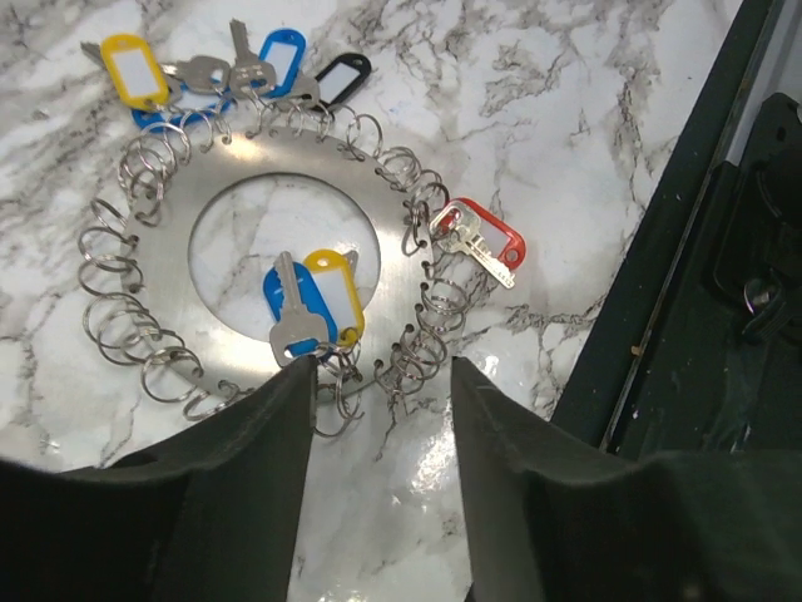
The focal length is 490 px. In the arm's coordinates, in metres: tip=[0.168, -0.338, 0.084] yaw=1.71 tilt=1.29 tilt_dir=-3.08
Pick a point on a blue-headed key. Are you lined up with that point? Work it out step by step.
Blue-headed key: pixel (305, 322)
Going straight down, the gripper lands at: (349, 411)
Gap right in the picture ≈ -0.021 m
Gap up in the picture ≈ 0.035 m
Picture right, in the arm's axes = (cos(yaw), sin(yaw)) = (cos(1.71), sin(1.71)) = (-0.139, 0.990)
Picture up, in the arm's axes = (-sin(yaw), cos(yaw)) = (-0.990, -0.139)
Move = gap right · picture right + gap up · picture up = -0.021 · (-0.139, 0.990) + 0.035 · (-0.990, -0.139) = (-0.032, -0.026) m
Goal = tip + move = (0.168, -0.338) + (-0.032, -0.026) = (0.136, -0.364) m
Length of the move = √((-0.032)² + (-0.026)²) = 0.041 m
Lined up (within 0.02 m)? 0.041 ≥ 0.02, so no
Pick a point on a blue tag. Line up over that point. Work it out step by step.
Blue tag: pixel (282, 49)
Going straight down, the gripper lands at: (349, 411)
Gap right in the picture ≈ -0.046 m
Gap up in the picture ≈ 0.193 m
Picture right, in the arm's axes = (cos(yaw), sin(yaw)) = (cos(1.71), sin(1.71)) = (-0.139, 0.990)
Picture up, in the arm's axes = (-sin(yaw), cos(yaw)) = (-0.990, -0.139)
Move = gap right · picture right + gap up · picture up = -0.046 · (-0.139, 0.990) + 0.193 · (-0.990, -0.139) = (-0.185, -0.072) m
Goal = tip + move = (0.168, -0.338) + (-0.185, -0.072) = (-0.017, -0.410) m
Length of the move = √((-0.185)² + (-0.072)²) = 0.199 m
Lined up before the move (within 0.02 m)? 0.199 ≥ 0.02, so no
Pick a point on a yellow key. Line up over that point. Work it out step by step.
Yellow key: pixel (132, 65)
Going straight down, the gripper lands at: (349, 411)
Gap right in the picture ≈ -0.115 m
Gap up in the picture ≈ 0.160 m
Picture right, in the arm's axes = (cos(yaw), sin(yaw)) = (cos(1.71), sin(1.71)) = (-0.139, 0.990)
Picture up, in the arm's axes = (-sin(yaw), cos(yaw)) = (-0.990, -0.139)
Move = gap right · picture right + gap up · picture up = -0.115 · (-0.139, 0.990) + 0.160 · (-0.990, -0.139) = (-0.142, -0.136) m
Goal = tip + move = (0.168, -0.338) + (-0.142, -0.136) = (0.026, -0.474) m
Length of the move = √((-0.142)² + (-0.136)²) = 0.197 m
Lined up before the move (within 0.02 m)? 0.197 ≥ 0.02, so no
